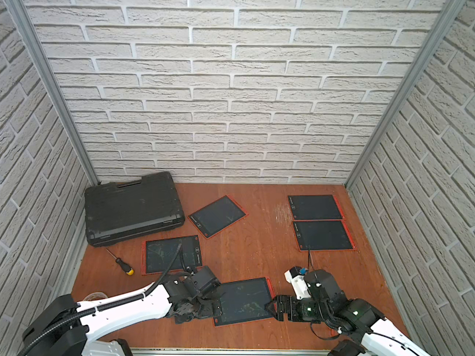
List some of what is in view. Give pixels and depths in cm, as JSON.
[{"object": "black plastic tool case", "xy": [147, 206], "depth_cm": 105.7}]
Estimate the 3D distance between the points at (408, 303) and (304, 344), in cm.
40.7
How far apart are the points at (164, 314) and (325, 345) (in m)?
0.567
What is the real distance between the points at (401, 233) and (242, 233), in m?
0.559
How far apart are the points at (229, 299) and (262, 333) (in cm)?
14.1
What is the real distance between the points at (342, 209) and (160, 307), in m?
0.931
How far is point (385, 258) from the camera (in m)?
1.021
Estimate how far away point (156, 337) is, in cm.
81.5
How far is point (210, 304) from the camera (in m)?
0.731
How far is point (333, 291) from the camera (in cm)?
61.6
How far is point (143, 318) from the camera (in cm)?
52.7
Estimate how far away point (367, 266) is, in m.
0.976
